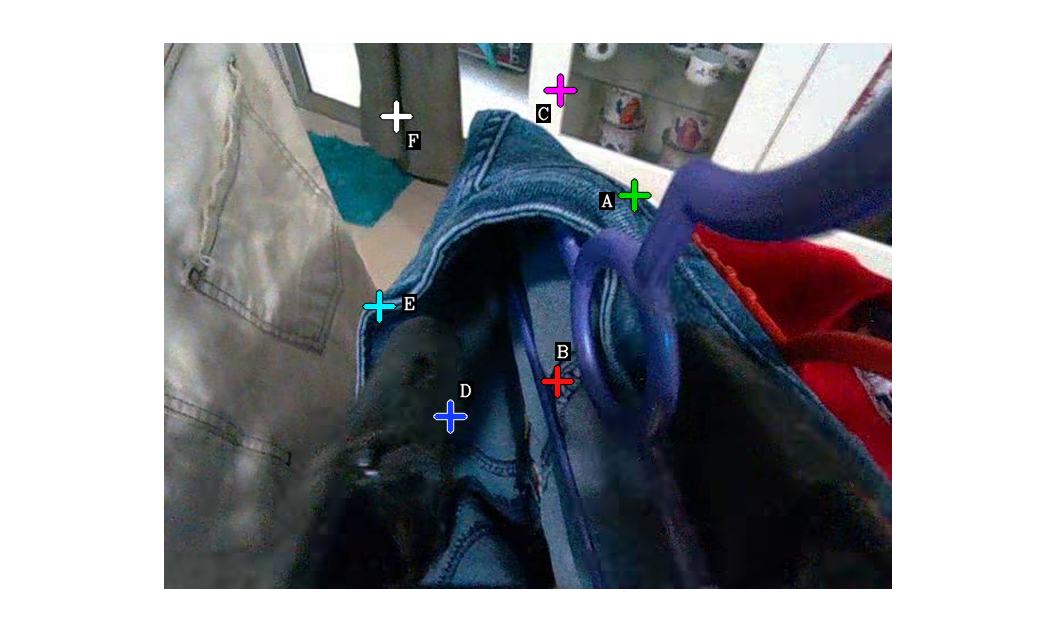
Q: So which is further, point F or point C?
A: Between point F and point C, the object deeper in the scene is point F.
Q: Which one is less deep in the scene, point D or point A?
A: Weighing point D against point A for camera distance, the nearer is point D.
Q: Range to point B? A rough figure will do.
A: From the viewpoint of this photo, point B is 5 inches away.
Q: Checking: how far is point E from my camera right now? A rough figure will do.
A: The camera sees point E at a depth of 5 inches.
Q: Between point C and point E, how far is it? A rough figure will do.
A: The straight-line distance between point E and point C is 24 inches.
